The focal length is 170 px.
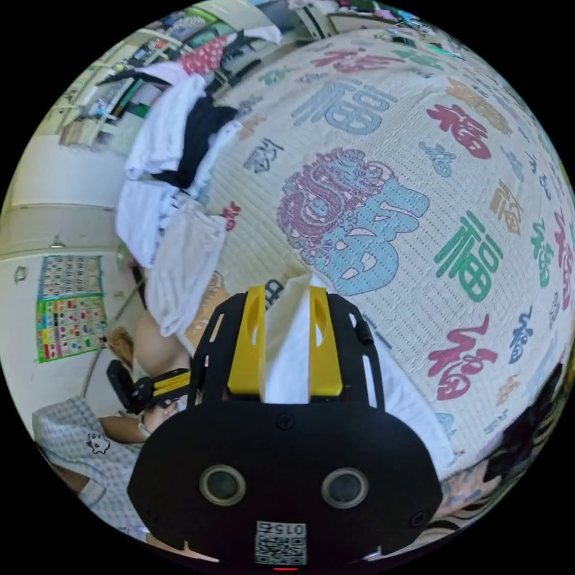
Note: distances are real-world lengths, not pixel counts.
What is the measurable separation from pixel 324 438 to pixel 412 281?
0.187m

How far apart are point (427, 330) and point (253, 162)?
354 mm

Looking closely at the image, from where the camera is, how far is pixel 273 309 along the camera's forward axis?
0.231 m

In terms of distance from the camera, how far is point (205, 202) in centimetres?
27.7

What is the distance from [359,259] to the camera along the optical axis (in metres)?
0.185

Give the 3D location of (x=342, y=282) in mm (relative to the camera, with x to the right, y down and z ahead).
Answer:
(64, -13, 194)

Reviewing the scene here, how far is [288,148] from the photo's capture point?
0.682ft

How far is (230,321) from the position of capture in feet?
0.291

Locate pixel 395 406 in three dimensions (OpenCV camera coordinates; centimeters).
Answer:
(14.4, 15.2, 17.1)

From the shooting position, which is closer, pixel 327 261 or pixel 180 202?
pixel 327 261

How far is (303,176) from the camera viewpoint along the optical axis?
0.668 ft

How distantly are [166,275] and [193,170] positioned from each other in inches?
8.02

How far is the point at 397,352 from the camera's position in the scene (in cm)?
17.1

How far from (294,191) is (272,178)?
0.049 meters

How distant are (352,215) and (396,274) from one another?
8.6cm

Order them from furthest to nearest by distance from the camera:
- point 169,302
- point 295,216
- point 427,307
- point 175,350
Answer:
point 175,350 > point 169,302 > point 295,216 > point 427,307

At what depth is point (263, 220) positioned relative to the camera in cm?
23.1

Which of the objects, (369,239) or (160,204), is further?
(160,204)

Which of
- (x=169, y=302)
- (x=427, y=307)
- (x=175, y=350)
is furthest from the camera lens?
(x=175, y=350)

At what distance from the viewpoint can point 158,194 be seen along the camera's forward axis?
240 mm

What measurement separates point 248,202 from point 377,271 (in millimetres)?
211

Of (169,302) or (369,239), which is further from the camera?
(169,302)

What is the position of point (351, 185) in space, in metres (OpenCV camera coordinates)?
(0.079, -0.136, 0.181)
